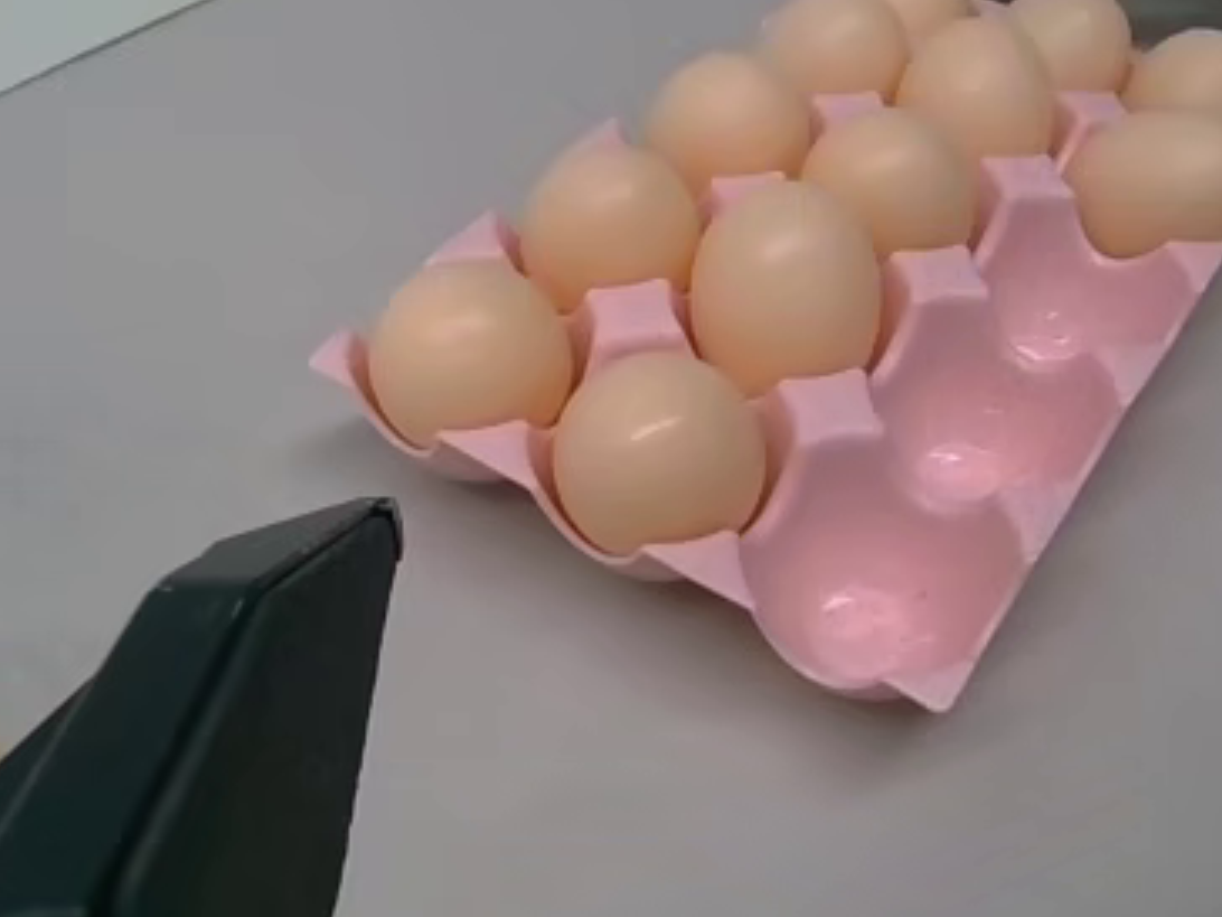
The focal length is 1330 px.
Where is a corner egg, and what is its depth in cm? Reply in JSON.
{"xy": [783, 283], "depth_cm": 25.0}
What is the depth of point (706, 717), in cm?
23.1
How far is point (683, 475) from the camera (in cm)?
22.0
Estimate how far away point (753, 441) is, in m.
0.23
